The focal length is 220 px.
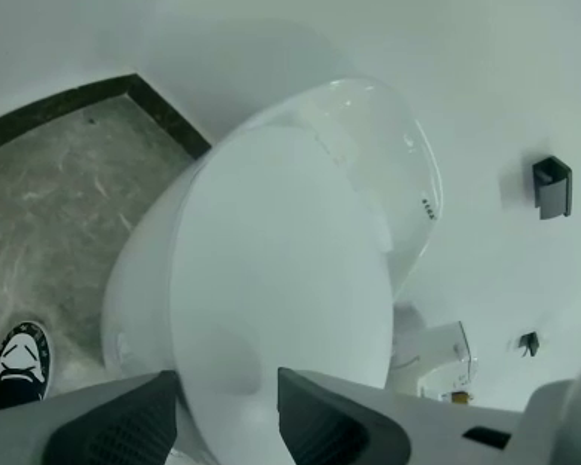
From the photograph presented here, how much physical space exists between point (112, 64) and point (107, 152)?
281mm

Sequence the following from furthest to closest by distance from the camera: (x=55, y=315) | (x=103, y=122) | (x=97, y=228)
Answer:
(x=103, y=122) > (x=97, y=228) > (x=55, y=315)

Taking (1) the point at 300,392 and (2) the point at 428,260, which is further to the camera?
(2) the point at 428,260

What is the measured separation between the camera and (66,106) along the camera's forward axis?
394 mm

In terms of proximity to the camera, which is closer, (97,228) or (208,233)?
(208,233)

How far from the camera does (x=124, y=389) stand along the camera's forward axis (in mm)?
50

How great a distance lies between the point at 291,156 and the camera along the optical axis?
0.898ft

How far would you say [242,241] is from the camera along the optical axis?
134 mm

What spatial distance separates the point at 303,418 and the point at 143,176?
27.85 inches

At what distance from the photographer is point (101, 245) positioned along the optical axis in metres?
0.395

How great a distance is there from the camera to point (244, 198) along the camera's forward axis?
14.7 cm

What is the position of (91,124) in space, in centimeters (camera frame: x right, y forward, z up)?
(-56.4, 48.0, 35.7)

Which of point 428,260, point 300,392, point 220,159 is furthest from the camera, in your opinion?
point 428,260

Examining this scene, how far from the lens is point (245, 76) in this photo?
60.7 cm

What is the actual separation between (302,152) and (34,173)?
59.3 cm

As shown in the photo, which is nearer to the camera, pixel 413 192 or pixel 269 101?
pixel 413 192

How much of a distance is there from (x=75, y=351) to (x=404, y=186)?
729mm

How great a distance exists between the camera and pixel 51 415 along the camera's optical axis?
0.080 ft

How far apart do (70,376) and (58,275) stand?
0.687 ft

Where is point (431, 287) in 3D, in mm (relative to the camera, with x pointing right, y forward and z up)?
(656, 992, -230)

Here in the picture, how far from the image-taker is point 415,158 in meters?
0.436

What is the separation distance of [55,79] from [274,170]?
2.006 feet

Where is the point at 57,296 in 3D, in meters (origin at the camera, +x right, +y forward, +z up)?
(-0.445, 0.274, -0.116)
